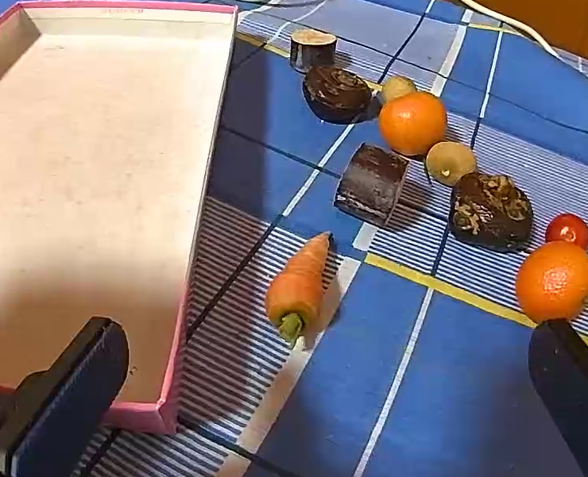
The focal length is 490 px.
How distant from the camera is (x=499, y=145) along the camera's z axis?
0.306m

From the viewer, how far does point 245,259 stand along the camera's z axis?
0.220 m

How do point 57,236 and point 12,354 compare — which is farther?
point 57,236

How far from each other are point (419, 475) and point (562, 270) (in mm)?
105

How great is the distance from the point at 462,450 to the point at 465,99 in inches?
10.30

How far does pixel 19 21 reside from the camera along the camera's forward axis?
1.052 feet

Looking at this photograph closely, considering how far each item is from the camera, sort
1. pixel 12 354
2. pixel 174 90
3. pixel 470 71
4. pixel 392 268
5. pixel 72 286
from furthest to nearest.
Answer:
1. pixel 470 71
2. pixel 174 90
3. pixel 392 268
4. pixel 72 286
5. pixel 12 354

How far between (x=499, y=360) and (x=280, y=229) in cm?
11.9

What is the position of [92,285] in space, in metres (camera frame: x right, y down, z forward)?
(-0.086, 0.022, 0.196)

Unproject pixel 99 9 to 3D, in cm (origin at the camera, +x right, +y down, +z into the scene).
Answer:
(-15.5, -17.3, 33.0)

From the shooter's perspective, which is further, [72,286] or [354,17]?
[354,17]

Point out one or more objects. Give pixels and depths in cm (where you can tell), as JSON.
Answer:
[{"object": "carrot", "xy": [300, 282], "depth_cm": 19.2}, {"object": "pink-rimmed white tray", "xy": [211, 114]}, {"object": "small red tomato", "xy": [566, 231]}]

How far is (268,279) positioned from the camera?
0.215 m

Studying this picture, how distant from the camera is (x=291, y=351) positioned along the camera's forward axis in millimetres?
190

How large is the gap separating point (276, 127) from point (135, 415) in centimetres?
20.1

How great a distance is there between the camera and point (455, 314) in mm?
211

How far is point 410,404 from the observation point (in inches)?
7.02

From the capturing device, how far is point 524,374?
19.1cm
